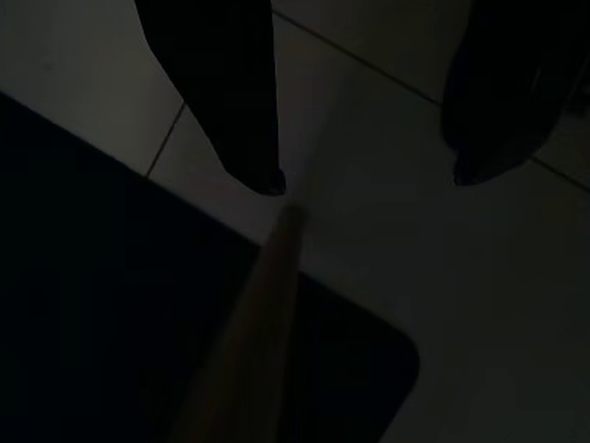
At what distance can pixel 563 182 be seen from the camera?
629mm

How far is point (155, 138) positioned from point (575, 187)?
1.551 ft

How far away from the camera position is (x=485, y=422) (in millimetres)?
660

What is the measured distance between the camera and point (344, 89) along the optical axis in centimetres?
67.1

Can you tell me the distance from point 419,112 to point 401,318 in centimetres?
22.7

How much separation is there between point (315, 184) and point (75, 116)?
305 millimetres

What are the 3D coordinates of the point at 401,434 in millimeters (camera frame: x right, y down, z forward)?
(121, 244, 678)

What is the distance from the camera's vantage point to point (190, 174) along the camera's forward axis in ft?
2.349

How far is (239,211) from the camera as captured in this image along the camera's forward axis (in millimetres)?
705

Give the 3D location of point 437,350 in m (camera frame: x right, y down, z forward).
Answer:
(0.159, 0.144, 0.665)

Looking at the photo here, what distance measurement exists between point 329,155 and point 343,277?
13.7 cm

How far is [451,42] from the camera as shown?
64.6 cm

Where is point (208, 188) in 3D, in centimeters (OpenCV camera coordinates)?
(-10.0, -3.8, 71.2)

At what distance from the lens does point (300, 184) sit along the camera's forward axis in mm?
686

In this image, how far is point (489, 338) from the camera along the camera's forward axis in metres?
0.653

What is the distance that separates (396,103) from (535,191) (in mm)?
176

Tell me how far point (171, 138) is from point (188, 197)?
0.072 metres

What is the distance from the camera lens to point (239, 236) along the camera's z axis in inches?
27.79
